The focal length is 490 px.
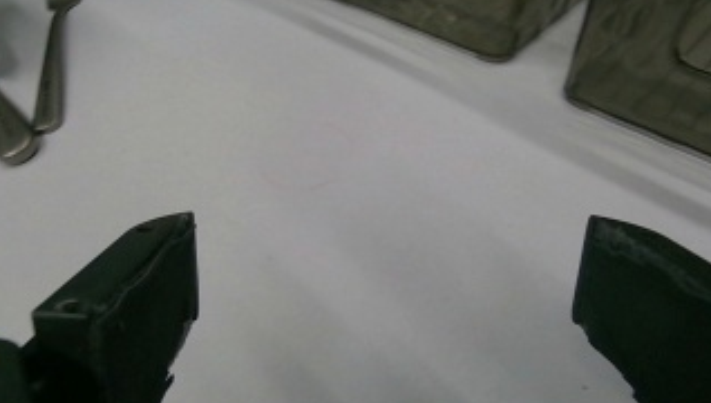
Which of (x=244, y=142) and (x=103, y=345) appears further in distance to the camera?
(x=244, y=142)

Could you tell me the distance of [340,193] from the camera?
0.600ft

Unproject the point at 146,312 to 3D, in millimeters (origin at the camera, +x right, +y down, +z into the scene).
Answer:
(-31, 16, 71)

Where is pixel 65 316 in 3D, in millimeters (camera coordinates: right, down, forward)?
(-36, 14, 58)

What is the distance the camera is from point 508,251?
6.30 inches

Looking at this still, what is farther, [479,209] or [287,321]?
[479,209]

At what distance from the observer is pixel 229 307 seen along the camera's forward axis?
0.507ft

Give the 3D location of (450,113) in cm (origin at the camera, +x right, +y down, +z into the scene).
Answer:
(4.0, -3.7, 20.8)

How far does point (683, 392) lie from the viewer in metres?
0.071

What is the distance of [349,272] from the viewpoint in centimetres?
16.0

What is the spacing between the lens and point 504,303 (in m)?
0.147

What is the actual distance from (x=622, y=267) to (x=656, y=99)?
0.128 metres

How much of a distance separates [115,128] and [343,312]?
0.146 m

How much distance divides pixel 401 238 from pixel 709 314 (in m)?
0.105

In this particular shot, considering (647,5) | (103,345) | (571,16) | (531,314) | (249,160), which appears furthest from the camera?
(571,16)

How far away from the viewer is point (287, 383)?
137 mm

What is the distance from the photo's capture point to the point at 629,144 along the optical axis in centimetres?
18.8

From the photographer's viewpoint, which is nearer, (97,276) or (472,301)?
(97,276)

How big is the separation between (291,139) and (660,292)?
0.506 ft

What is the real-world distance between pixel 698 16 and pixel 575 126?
0.174 feet

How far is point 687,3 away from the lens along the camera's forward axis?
0.517ft

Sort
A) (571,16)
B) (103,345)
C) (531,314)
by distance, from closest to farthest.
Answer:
(103,345)
(531,314)
(571,16)

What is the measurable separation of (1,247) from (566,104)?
0.763ft
